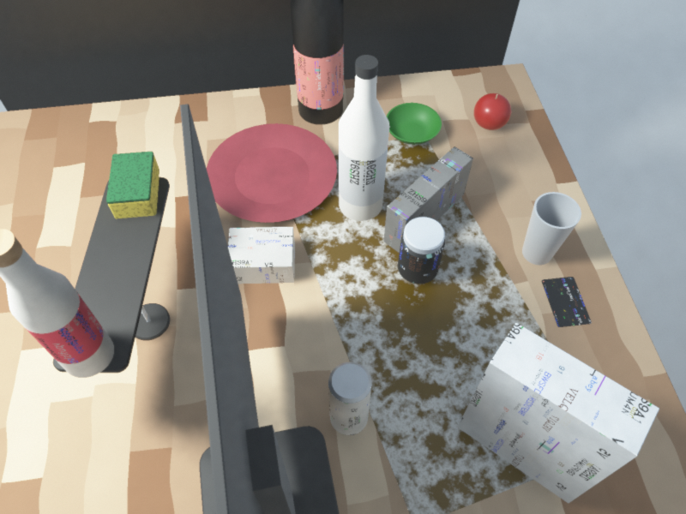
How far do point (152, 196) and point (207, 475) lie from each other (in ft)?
1.24

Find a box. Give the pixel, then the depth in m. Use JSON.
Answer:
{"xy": [262, 254], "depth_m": 0.942}

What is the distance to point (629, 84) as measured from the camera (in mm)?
2549

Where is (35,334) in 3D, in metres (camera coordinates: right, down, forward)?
(-0.310, 0.078, 0.613)

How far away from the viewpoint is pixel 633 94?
98.98 inches

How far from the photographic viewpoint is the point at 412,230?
905 millimetres

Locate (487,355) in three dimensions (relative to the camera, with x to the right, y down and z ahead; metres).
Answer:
(0.215, 0.146, 0.902)

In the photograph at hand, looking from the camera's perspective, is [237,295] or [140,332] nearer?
[237,295]

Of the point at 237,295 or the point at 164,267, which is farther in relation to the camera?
the point at 164,267

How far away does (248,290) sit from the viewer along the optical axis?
964 millimetres

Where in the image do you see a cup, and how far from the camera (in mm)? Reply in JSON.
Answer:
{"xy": [545, 234], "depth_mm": 914}

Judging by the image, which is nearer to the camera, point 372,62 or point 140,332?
point 372,62

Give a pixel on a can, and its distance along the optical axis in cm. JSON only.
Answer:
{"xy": [349, 397], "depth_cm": 72.7}

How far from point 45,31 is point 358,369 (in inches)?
36.93

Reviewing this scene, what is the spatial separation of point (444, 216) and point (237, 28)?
1.923ft

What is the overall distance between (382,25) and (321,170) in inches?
15.83

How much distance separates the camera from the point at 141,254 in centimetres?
79.9

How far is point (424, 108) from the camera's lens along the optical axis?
1.16 m

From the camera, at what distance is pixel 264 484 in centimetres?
53.1

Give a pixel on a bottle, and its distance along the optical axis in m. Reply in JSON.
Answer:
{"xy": [53, 312], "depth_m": 0.591}

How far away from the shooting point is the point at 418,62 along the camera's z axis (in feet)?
4.51
